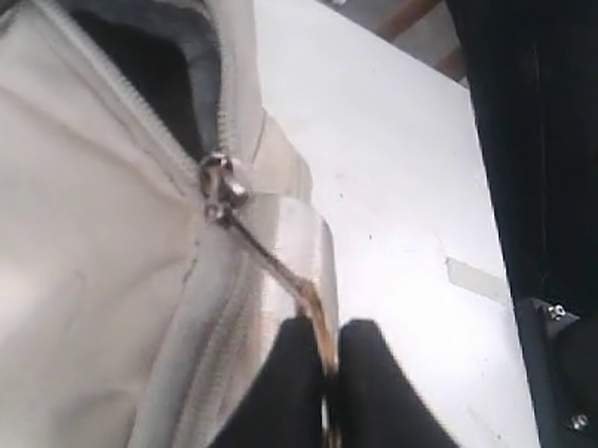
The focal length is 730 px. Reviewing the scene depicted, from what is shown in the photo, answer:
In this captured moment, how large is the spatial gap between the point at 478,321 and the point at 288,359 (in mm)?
368

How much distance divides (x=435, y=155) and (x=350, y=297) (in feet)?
0.60

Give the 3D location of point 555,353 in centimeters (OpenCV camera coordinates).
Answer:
(15.6, 7.9, 44.8)

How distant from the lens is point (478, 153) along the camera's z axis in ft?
1.89

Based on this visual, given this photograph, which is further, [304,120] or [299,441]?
[304,120]

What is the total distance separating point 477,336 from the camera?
44.1 centimetres

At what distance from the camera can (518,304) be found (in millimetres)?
479

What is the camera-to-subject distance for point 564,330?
17.96 inches

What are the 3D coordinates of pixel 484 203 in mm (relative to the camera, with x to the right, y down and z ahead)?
(137, -15, 537)

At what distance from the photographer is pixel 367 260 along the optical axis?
425mm

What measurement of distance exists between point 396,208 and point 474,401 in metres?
0.13

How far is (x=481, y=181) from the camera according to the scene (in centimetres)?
55.3

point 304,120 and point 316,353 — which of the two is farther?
point 304,120

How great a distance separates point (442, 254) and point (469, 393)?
97mm

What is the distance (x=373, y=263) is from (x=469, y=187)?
0.15m

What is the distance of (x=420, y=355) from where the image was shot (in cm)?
40.4

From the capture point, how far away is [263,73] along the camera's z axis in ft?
1.57

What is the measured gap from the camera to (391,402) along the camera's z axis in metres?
0.09

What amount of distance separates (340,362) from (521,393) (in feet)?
1.19

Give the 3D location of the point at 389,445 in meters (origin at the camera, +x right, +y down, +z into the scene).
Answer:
(0.010, 0.024, 0.082)

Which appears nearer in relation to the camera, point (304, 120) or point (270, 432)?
point (270, 432)
